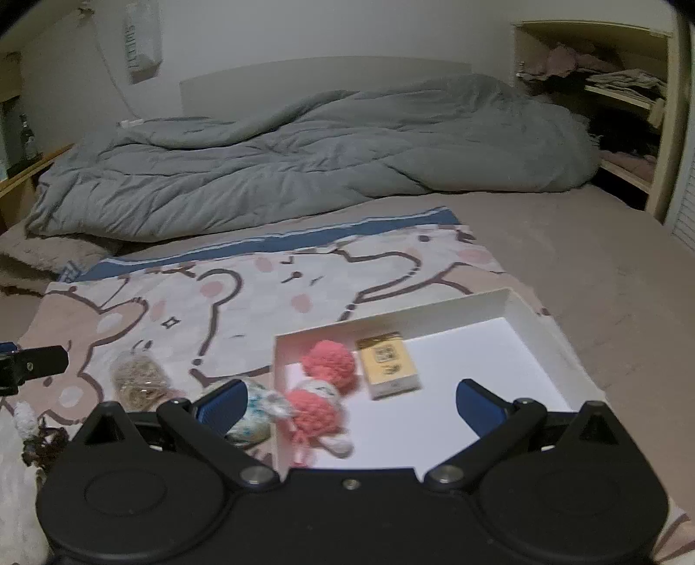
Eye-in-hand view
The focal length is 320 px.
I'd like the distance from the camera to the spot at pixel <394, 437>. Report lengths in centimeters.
It's 30 centimetres away.

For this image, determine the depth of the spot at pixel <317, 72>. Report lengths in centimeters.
The depth is 97 centimetres.

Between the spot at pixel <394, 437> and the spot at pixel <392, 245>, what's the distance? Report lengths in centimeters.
Around 36 centimetres, point to point.

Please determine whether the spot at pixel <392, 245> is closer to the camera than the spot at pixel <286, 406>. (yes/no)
no

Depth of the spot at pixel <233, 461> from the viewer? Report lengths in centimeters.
6 centimetres.

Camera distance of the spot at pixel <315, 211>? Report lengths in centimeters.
Approximately 74 centimetres.

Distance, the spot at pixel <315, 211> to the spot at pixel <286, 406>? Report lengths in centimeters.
That's roughly 56 centimetres.

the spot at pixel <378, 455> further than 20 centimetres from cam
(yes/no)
yes

